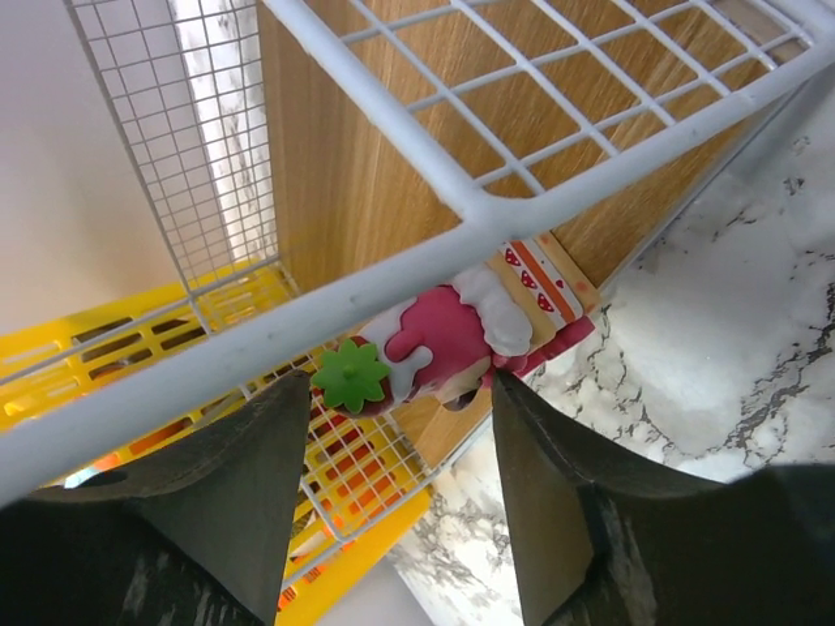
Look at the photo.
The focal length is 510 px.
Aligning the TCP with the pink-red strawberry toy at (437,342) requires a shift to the right.
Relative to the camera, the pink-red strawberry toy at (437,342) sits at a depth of 13 centimeters.
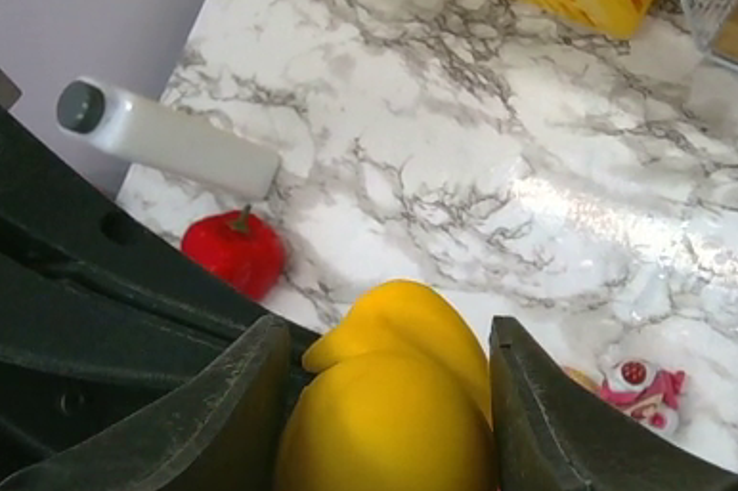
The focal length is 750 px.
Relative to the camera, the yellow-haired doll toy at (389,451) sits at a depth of 12 centimeters.
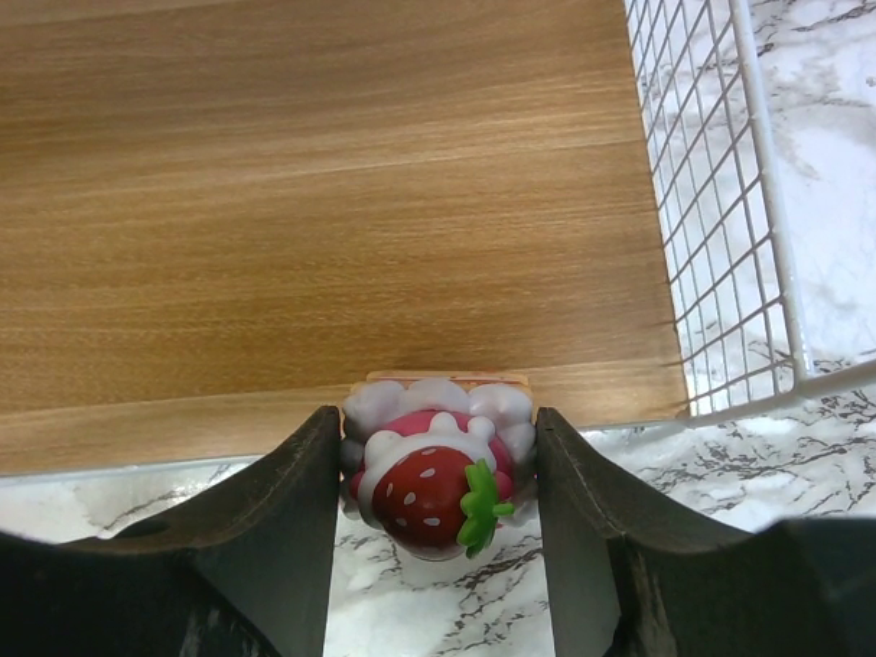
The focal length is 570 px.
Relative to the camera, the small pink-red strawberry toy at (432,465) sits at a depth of 12 centimeters.
